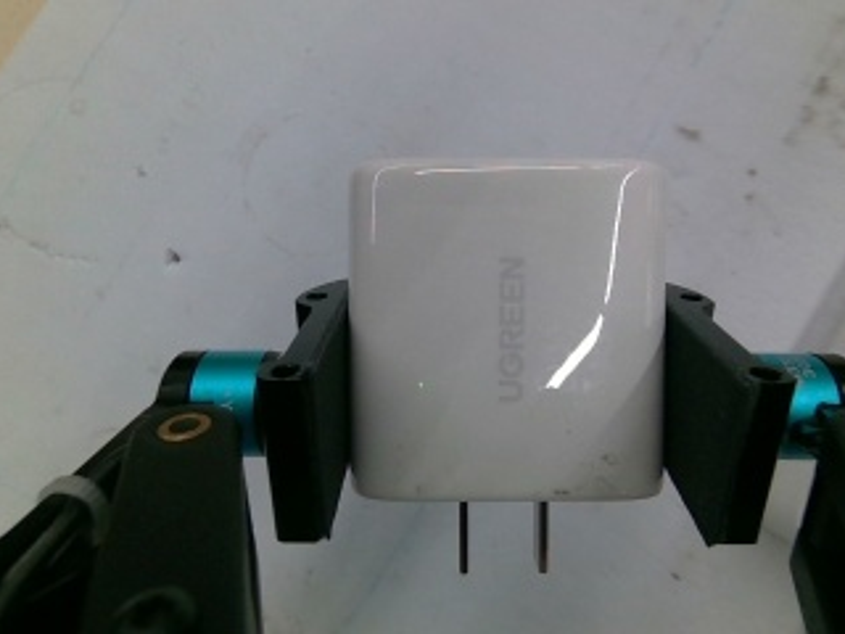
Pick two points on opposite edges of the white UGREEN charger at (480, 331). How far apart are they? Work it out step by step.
Physical size ≈ 4.9 cm
Edge pixels: (352, 331), (661, 331)
Apparent size = 661 − 352 = 309 px
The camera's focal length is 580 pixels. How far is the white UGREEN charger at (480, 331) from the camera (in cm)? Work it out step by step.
Depth = focal length × physical size ÷ apparent size = 580 × 4.9 ÷ 309 = 9.2 cm
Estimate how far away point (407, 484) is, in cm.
9.3
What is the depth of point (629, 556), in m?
0.174
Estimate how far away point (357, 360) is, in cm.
9.4
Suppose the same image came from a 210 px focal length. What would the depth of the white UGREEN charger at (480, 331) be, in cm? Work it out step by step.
Depth = focal length × physical size ÷ apparent size = 210 × 4.9 ÷ 309 = 3.3 cm
